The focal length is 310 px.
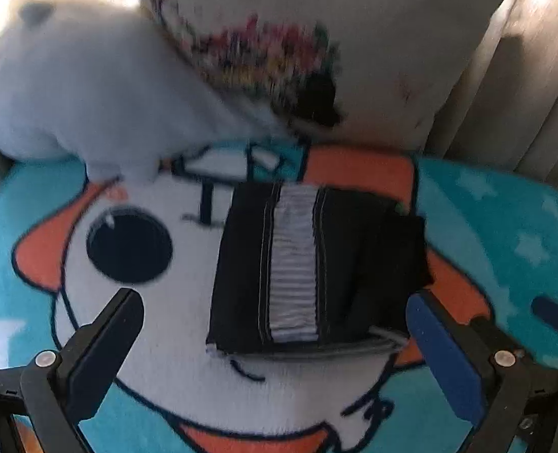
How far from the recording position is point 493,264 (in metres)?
0.284

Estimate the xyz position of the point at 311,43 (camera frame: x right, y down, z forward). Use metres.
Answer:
(0.026, -0.143, 0.212)

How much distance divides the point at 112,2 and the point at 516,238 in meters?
0.562

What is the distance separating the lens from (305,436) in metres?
0.201

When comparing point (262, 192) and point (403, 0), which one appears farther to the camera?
point (262, 192)

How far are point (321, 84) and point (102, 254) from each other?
0.271 metres

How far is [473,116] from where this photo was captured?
1.076 feet

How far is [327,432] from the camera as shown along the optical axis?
0.665 feet

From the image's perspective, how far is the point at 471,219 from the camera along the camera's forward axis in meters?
0.313

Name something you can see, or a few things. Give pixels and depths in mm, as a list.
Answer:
- cartoon blanket [187,371]: 227 mm
- dark pants [314,265]: 230 mm

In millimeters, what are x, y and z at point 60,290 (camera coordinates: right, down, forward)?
(-220, 70, 254)

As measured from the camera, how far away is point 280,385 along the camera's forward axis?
0.223 m

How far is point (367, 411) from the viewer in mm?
210

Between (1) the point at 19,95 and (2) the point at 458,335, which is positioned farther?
(1) the point at 19,95

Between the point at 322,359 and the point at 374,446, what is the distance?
0.292 feet

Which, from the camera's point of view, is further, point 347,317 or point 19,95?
point 19,95

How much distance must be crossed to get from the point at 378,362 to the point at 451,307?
0.093 metres

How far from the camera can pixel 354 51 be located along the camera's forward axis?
21.2 cm
